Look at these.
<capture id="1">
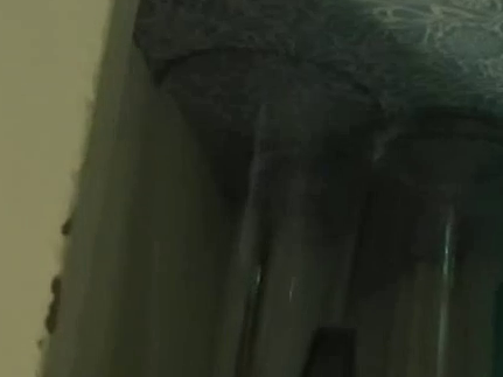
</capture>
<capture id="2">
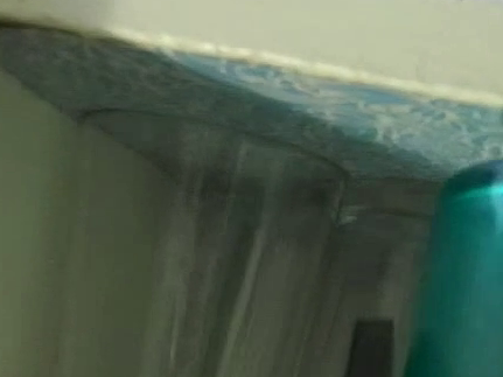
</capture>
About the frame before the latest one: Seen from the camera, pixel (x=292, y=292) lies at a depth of 32.2 cm.
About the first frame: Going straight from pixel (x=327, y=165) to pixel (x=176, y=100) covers 6.7 cm.
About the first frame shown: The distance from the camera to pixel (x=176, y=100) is 36.2 cm.
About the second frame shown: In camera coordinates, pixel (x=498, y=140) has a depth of 20.0 cm.
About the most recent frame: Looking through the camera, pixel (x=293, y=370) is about 29.5 cm away.
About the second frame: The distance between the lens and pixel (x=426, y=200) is 27.0 cm.
